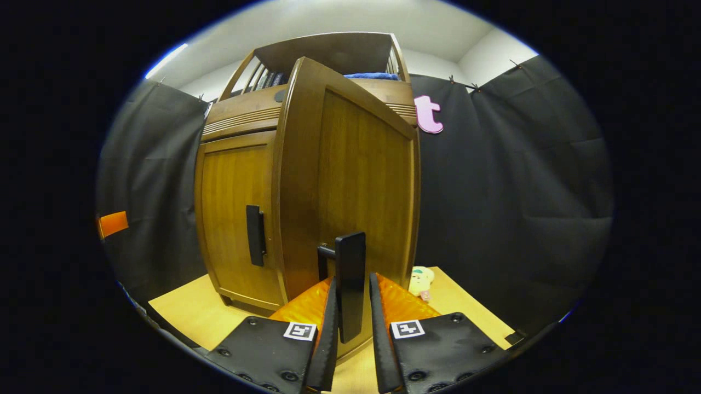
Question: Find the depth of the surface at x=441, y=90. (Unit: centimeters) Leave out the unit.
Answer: 79.0

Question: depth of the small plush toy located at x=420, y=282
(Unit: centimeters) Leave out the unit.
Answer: 51.9

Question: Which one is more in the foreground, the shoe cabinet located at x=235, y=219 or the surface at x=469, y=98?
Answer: shoe cabinet located at x=235, y=219

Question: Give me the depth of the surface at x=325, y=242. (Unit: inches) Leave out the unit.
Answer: 5.9

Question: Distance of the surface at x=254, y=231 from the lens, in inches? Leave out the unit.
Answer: 11.6

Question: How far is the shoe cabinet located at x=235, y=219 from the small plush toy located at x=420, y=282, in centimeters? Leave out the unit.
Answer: 59.7

